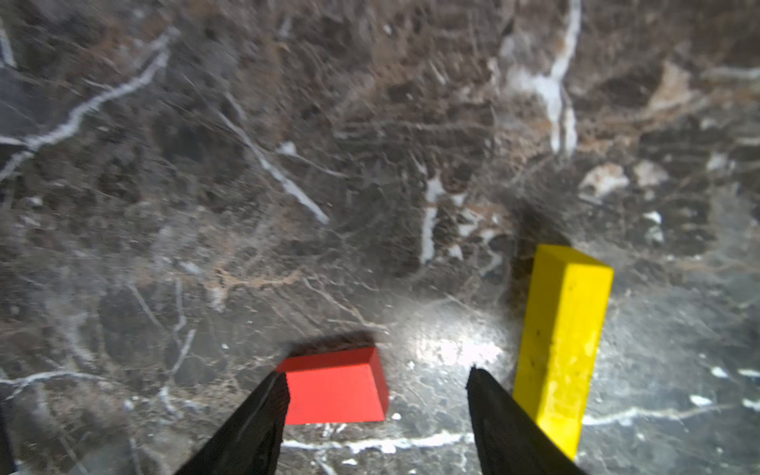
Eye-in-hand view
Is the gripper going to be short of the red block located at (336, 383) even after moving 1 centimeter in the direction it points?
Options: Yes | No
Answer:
Yes
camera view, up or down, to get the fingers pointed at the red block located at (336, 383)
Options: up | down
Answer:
down
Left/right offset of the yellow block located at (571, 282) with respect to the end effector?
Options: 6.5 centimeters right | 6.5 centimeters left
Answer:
6.5 centimeters right
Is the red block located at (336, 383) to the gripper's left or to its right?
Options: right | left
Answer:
left
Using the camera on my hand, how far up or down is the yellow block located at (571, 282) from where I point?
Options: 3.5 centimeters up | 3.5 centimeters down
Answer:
3.5 centimeters up
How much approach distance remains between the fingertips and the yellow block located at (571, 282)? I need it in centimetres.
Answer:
0.8 centimeters
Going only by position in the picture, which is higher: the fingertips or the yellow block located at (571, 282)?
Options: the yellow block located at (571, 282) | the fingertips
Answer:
the yellow block located at (571, 282)
